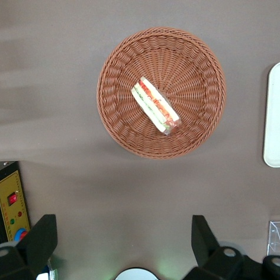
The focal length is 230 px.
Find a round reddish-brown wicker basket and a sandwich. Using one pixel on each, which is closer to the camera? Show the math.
Round reddish-brown wicker basket: pixel (124, 71), depth: about 55.0 cm
Sandwich: pixel (154, 105), depth: about 48.8 cm
Compare the depths: 48.8 < 55.0
Answer: sandwich
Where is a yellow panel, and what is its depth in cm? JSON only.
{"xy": [8, 201], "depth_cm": 57.5}
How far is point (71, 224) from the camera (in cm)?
67.5
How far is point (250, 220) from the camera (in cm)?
65.3
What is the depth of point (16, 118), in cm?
60.2
